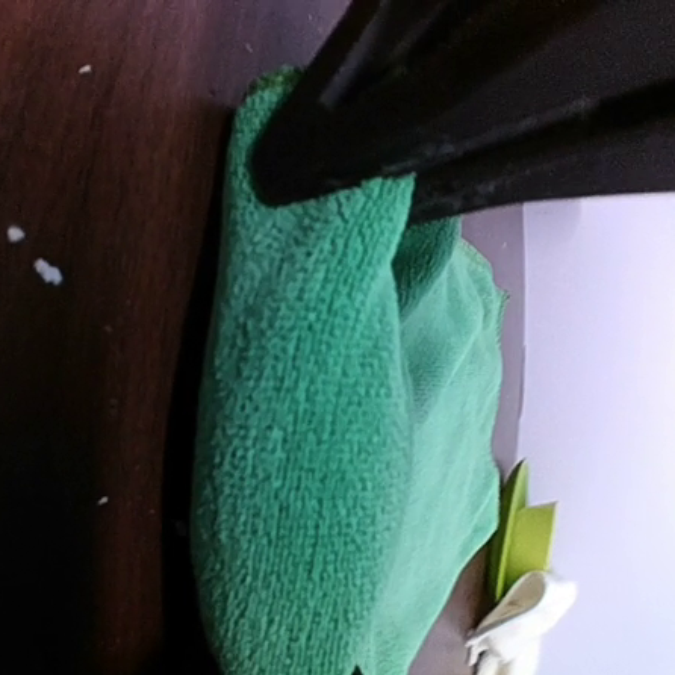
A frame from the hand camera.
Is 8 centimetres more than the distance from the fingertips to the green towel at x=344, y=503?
yep

